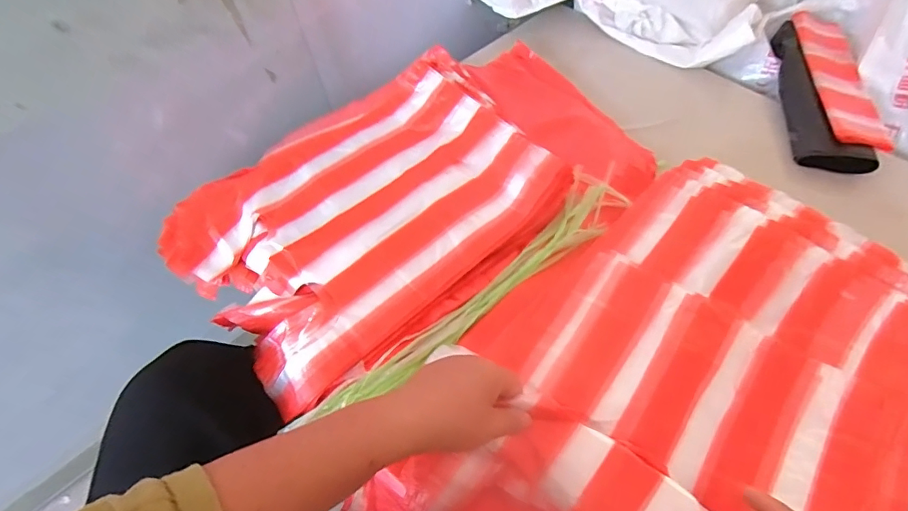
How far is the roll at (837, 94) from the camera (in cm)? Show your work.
Opposite edges: (791, 15), (864, 173)
Physical size ≈ 27.1 cm
Apparent size = sqrt((864 - 791)^2 + (173 - 15)^2) = 174 px
Focal length ≈ 460 px
Depth = focal length * physical size / apparent size = 460 * 27.1 / 174 = 71.6 cm
